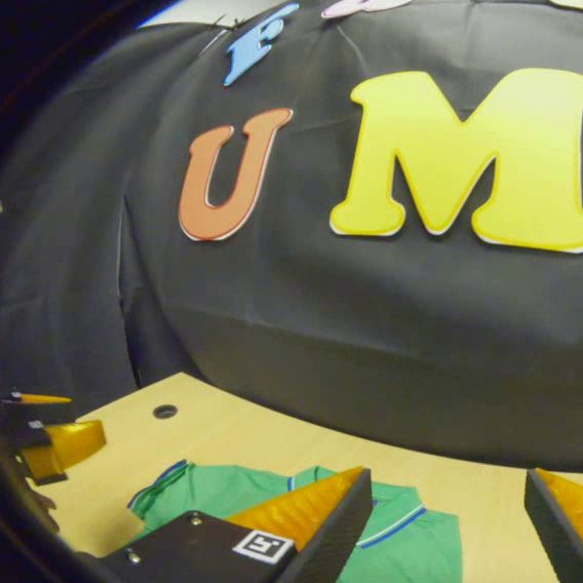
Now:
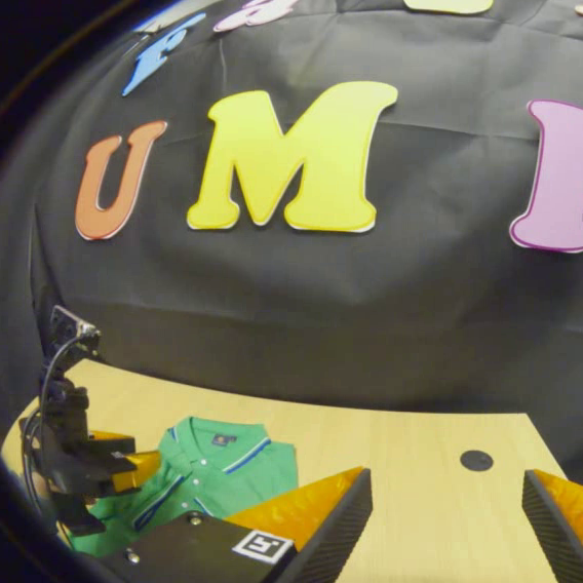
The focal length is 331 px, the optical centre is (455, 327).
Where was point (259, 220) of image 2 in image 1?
[434, 227]
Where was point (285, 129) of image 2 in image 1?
[463, 116]
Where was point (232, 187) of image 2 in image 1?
[394, 183]
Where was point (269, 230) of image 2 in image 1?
[447, 241]
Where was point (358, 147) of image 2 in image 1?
[567, 144]
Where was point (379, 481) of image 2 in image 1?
hidden
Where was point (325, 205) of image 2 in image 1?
[529, 214]
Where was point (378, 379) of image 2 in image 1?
[573, 438]
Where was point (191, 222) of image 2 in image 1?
[336, 225]
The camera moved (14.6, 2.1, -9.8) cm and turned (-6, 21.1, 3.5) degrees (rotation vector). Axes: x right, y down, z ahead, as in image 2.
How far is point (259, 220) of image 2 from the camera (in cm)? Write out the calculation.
In image 1: (434, 227)
Lens distortion: too large to triangulate
Estimated depth ≈ 44.3 cm
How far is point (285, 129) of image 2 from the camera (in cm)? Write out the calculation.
In image 1: (463, 116)
Lens distortion: too large to triangulate
Estimated depth ≈ 39.8 cm
